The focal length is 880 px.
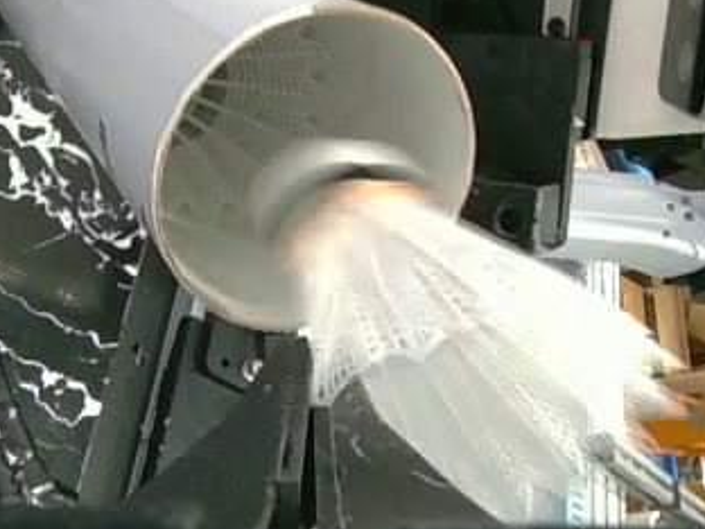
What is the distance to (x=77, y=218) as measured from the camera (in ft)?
1.596

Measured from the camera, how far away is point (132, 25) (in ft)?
0.577

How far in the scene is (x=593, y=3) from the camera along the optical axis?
0.817 feet

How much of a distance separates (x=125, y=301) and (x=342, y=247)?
36.7 centimetres

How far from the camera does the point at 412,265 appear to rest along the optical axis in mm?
145

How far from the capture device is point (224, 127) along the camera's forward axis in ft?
0.659

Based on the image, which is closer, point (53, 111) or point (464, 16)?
point (464, 16)

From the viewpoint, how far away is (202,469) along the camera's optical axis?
9.0cm

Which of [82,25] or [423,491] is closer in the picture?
[423,491]

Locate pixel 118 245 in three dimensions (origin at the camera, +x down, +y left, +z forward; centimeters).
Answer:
(-1.1, 13.5, 50.5)

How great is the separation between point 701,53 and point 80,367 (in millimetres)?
353

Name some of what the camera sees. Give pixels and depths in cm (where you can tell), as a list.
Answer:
- white tube [105,3]: 19.5 cm
- shuttlecock [495,356]

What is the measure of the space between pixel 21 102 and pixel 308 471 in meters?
0.435

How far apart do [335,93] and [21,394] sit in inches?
12.30

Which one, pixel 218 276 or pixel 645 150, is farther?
pixel 645 150

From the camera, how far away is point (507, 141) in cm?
26.1

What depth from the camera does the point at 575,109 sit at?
0.810 feet

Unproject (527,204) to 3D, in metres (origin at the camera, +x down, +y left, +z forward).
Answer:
(-0.017, -0.049, 0.247)
